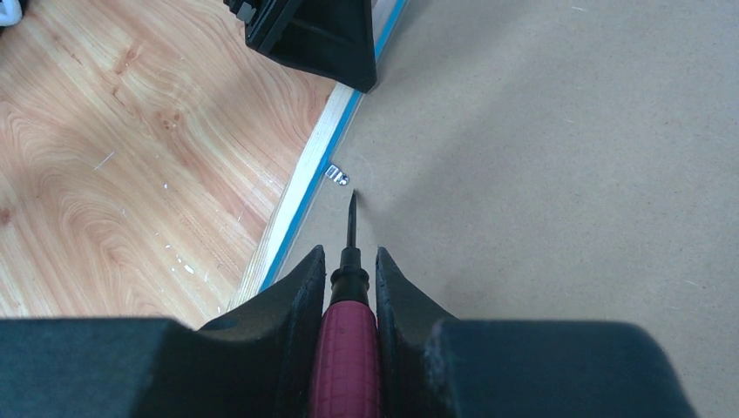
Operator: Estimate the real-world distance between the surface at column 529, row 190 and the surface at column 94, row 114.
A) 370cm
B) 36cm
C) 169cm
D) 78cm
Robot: B) 36cm
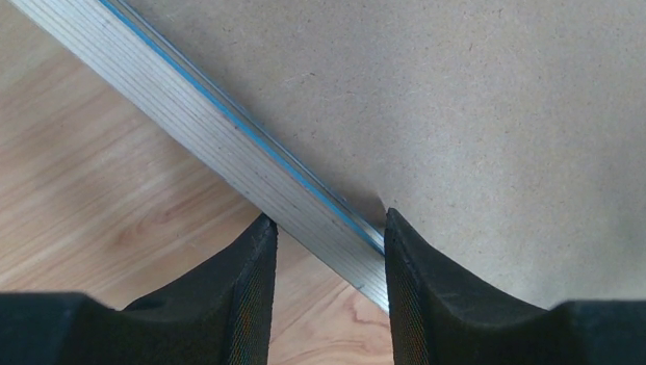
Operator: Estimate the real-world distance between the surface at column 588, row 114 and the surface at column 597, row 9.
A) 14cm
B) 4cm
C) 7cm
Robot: B) 4cm
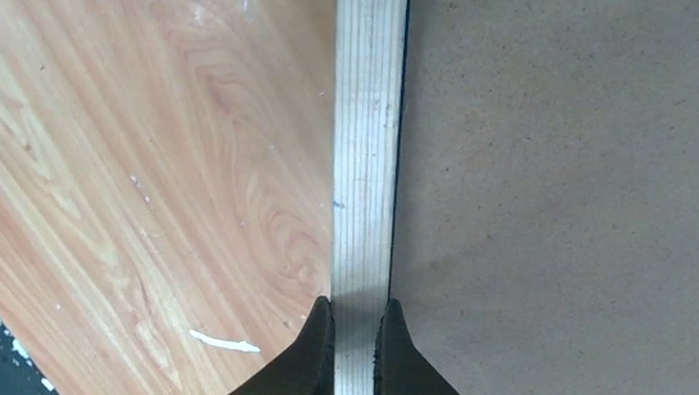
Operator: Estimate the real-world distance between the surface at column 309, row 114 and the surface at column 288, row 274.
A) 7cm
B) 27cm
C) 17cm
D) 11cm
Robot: A) 7cm
